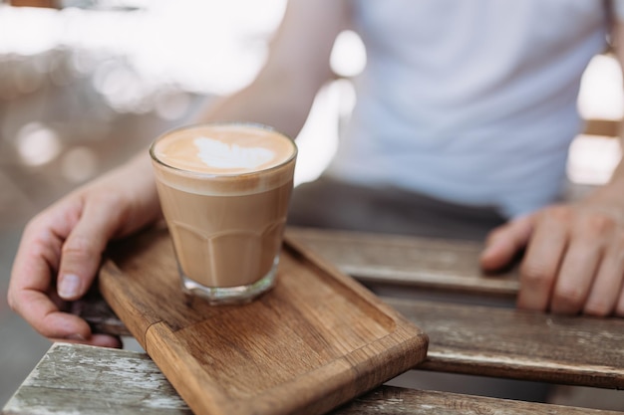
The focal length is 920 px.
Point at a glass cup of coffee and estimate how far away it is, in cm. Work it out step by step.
Location: (225, 204)
Endpoints: (219, 122), (231, 302)
Apparent span = √((231 - 219)² + (302 - 122)²) = 180 px
True span ≈ 10.3 cm
Distance from the camera = focal length · true span / apparent span = 920 · 10.3 / 180 = 52.6 cm
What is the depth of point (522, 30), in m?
0.744
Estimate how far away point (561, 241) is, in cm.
57.4
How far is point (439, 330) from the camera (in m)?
0.539
